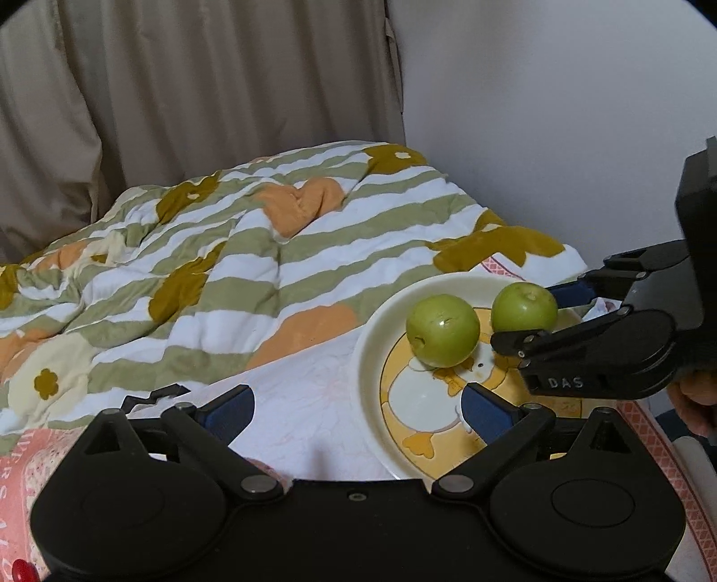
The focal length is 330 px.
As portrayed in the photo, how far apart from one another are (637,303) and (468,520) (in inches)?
6.07

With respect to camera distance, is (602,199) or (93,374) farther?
(602,199)

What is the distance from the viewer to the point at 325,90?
3.615 feet

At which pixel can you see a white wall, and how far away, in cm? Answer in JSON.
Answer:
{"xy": [560, 113], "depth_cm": 54.1}

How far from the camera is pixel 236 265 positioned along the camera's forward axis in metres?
0.591

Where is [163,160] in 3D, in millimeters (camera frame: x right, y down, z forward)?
(-736, -574, 1016)

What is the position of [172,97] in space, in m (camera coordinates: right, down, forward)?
(-0.657, -0.761, 0.866)

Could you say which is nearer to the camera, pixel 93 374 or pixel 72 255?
pixel 93 374

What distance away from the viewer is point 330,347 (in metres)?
0.303

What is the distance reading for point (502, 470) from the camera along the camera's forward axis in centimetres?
6.6

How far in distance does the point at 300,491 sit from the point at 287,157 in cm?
114.7

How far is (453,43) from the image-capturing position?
0.701 metres

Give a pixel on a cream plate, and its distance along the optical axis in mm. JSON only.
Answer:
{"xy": [372, 340], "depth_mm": 247}

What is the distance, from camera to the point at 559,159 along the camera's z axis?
24.09 inches

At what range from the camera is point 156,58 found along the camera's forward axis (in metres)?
0.729

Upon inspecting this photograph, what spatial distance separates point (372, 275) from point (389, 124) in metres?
0.913

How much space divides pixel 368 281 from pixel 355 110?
100.7cm

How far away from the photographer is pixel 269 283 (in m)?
0.600

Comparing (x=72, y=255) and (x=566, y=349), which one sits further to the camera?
(x=72, y=255)
